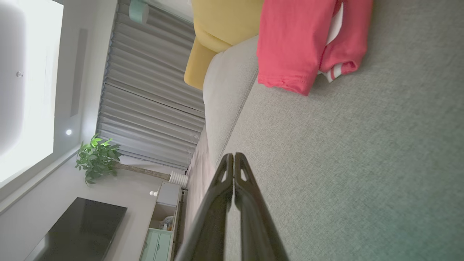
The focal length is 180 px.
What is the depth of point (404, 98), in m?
0.114
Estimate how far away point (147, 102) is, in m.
3.531
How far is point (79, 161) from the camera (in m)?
2.877
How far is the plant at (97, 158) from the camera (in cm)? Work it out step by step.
Real size ~ 77.8 cm
Endpoints: (93, 183), (102, 139)
Size in the image = sqrt((102 - 93)**2 + (183 - 139)**2) = 45 px
Distance from the camera = focal length * real size / size in the image = 180 * 77.8 / 45 = 311.2 cm
